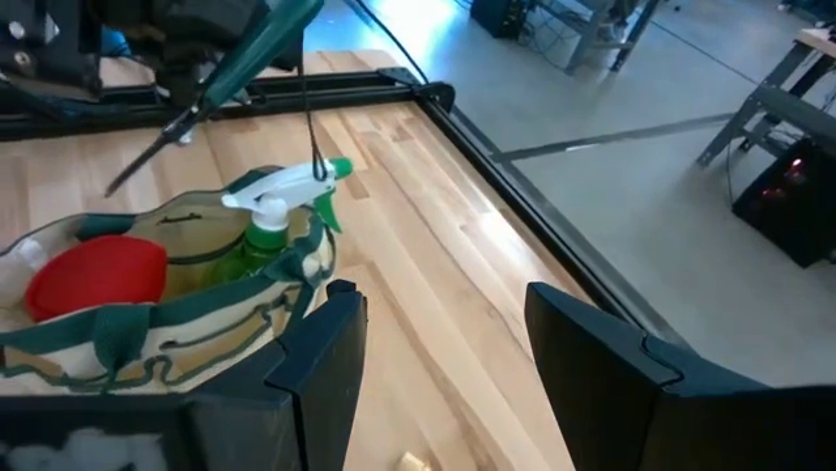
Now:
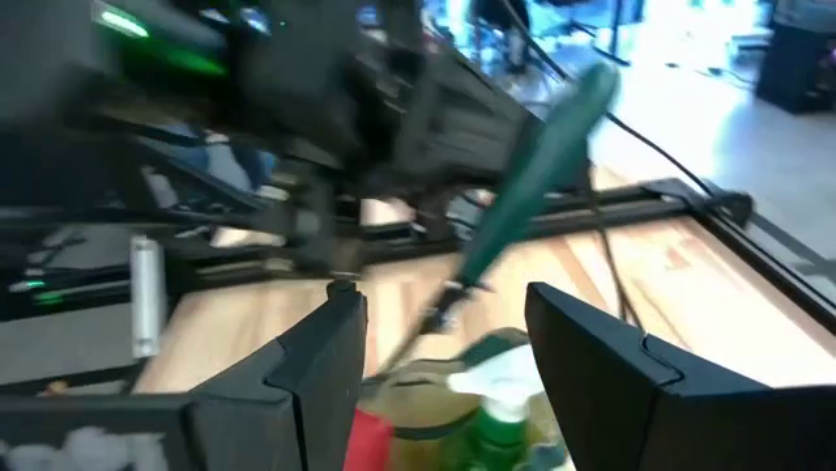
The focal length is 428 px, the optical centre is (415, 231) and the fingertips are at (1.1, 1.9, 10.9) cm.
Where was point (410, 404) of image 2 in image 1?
[183, 237]
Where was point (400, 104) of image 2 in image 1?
out of view
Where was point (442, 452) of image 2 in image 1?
[217, 269]
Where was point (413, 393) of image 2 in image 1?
[185, 228]
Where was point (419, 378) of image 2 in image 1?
[189, 214]
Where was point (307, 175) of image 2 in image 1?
out of view
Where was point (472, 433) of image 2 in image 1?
[242, 248]
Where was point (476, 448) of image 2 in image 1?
[246, 259]
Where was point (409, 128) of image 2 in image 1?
out of view
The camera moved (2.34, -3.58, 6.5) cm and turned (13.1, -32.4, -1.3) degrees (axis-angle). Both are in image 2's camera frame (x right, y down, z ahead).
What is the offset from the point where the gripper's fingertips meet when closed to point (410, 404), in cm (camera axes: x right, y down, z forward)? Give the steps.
In image 1: (183, 237)
Lens distortion: small
With the camera's turn undone = (183, 237) rotated by (-13.1, 32.4, 1.3) degrees = (442, 330)
Shift in y = 330 − 404 = -74 px
Pixels from centre = 330 − 231 = 99 px
Depth = (focal length × move down − pixels from centre × move ahead) ÷ shift = (428 × (-3.58) − 99 × 6.5) ÷ (-74) = (-1532.24 − 643.5) ÷ (-74) = -2175.74 ÷ (-74) = 29.4 cm
Right of the camera = (x − centre x) × depth ÷ focal length = (410 − 415) × 29.4 ÷ 428 = -0.3 cm
Down from the camera = (y − centre y) × depth ÷ focal length = (404 − 231) × 29.4 ÷ 428 = 11.9 cm
Offset = (right, down, depth) − fingertips = (-0.3, 11.9, 29.4) − (1.1, 1.9, 10.9) = (-1.4, 10.0, 18.5) cm
Is that point where the fingertips would close? no
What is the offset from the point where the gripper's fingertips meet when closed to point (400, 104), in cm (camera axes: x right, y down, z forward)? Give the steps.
In image 1: out of view, so can't triangulate
Depth ≈ 15.6 cm
Right of the camera = (x − centre x) × depth ÷ focal length = (400 − 415) × 15.6 ÷ 428 = -0.5 cm
Down from the camera = (y − centre y) × depth ÷ focal length = (104 − 231) × 15.6 ÷ 428 = -4.6 cm
Offset = (right, down, depth) − fingertips = (-0.5, -4.6, 15.6) − (1.1, 1.9, 10.9) = (-1.6, -6.5, 4.7) cm
Is that point where the fingertips would close? no
